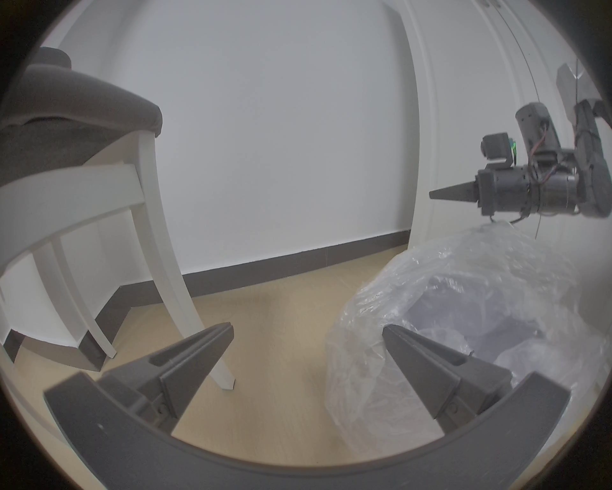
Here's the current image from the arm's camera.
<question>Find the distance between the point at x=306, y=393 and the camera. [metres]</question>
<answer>The camera is 0.243 m from the point at x=306, y=393.</answer>
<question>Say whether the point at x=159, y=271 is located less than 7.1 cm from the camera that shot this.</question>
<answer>No.</answer>
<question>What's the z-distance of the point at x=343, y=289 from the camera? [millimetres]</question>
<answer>About 551 mm.</answer>
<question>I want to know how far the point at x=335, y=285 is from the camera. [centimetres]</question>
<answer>About 57.8 cm from the camera.</answer>
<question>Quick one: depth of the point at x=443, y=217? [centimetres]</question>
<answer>41.6 cm, roughly.</answer>
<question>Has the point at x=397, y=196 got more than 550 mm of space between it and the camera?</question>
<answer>Yes.</answer>
